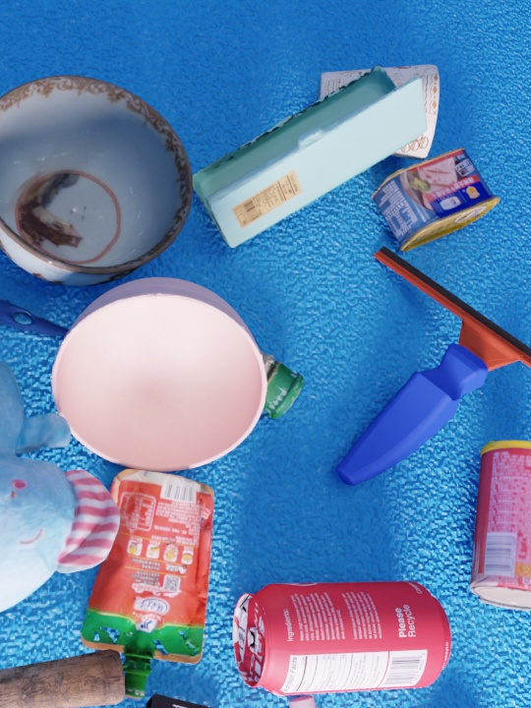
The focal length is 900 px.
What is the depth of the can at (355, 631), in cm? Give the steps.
Endpoints: (233, 642), (451, 635)
Actual size ≈ 15.5 cm
Size in pixels = √((451 - 233)² + (642 - 635)²) = 218 px
Depth = focal length × actual size / size in pixels = 900 × 15.5 / 218 = 64.0 cm
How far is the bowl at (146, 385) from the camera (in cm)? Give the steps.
Endpoints: (51, 373), (266, 373)
Actual size ≈ 15.4 cm
Size in pixels = 266 - 51 = 215 px
Depth = focal length × actual size / size in pixels = 900 × 15.4 / 215 = 64.5 cm
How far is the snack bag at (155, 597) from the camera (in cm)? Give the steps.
Endpoints: (158, 472), (137, 699)
Actual size ≈ 16.1 cm
Size in pixels = √((158 - 137)² + (699 - 472)²) = 228 px
Depth = focal length × actual size / size in pixels = 900 × 16.1 / 228 = 63.6 cm
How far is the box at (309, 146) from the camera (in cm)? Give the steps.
Endpoints: (207, 211), (421, 84)
Actual size ≈ 19.8 cm
Size in pixels = √((421 - 207)² + (211 - 84)²) = 249 px
Depth = focal length × actual size / size in pixels = 900 × 19.8 / 249 = 71.6 cm
